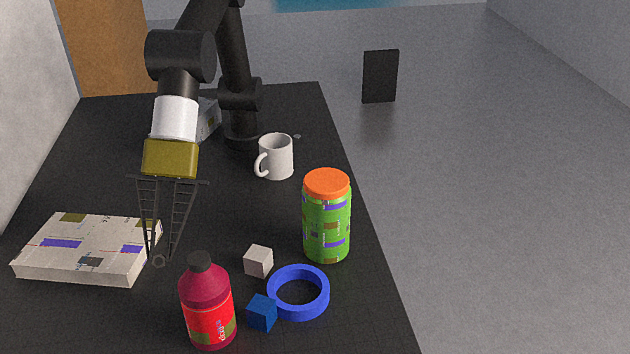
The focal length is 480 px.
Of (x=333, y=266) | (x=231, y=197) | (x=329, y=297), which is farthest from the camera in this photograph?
(x=231, y=197)

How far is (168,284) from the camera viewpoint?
79.9 centimetres

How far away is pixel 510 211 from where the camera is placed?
7.850 ft

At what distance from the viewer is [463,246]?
2.189 m

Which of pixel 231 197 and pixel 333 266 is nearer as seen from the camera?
pixel 333 266

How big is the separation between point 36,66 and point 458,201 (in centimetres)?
195.1

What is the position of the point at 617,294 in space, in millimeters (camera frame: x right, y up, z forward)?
(1217, -474, 1947)

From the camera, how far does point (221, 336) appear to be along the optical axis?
685 millimetres

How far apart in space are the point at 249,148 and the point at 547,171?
2.110 m

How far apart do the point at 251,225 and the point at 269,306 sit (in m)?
0.239

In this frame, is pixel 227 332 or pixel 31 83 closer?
pixel 227 332

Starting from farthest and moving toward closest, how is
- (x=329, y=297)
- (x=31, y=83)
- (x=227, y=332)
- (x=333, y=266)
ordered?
(x=31, y=83) > (x=333, y=266) > (x=329, y=297) > (x=227, y=332)

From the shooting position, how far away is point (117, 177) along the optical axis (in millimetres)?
1058

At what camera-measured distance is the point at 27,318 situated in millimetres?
745

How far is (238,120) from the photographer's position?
111.6 centimetres

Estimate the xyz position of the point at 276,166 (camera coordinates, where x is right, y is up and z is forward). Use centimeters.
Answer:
(-8.1, 2.2, 102.3)

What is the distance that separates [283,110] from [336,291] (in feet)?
2.152

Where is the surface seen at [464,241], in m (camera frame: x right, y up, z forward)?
(0.684, -0.294, 2.216)

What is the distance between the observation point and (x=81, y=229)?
868mm

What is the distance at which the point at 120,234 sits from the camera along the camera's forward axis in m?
0.855

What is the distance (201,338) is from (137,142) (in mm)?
649

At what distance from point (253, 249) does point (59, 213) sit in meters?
0.391
